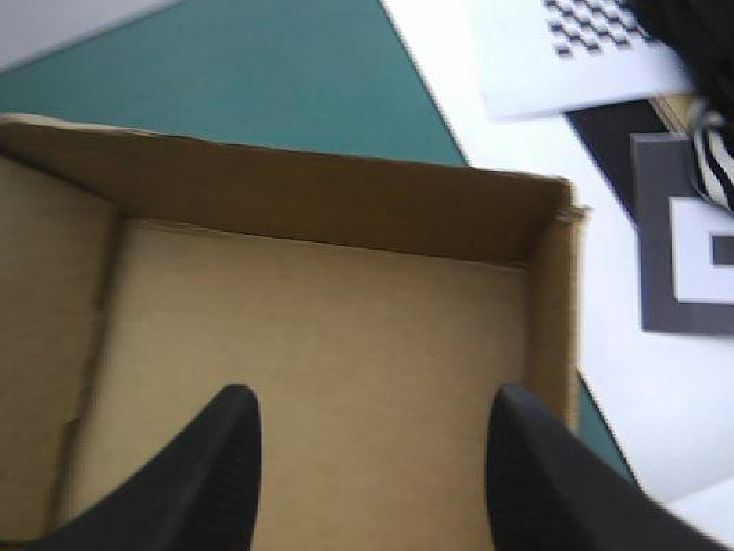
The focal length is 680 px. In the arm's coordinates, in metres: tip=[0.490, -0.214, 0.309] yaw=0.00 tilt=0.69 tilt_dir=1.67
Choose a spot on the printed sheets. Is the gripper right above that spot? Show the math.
Printed sheets: at (586, 24)
Spot straight below the gripper: (398, 469)
Gap right in the image ≈ 0.115 m
Gap up in the image ≈ 0.268 m
Image right, in the arm's axes = (cos(yaw), sin(yaw)) = (cos(0.00), sin(0.00)) = (1.000, 0.000)
Image up, in the arm's axes = (-sin(yaw), cos(yaw)) = (0.000, 1.000)
Move = gap right × image right + gap up × image up = 0.115 × (1.000, 0.000) + 0.268 × (0.000, 1.000) = (0.115, 0.268) m
New position = tip + move = (0.490, -0.214) + (0.115, 0.268) = (0.605, 0.054) m
Length of the move = √(0.115² + 0.268²) = 0.292 m
Lined up (within 0.02 m)? 0.292 ≥ 0.02, so no
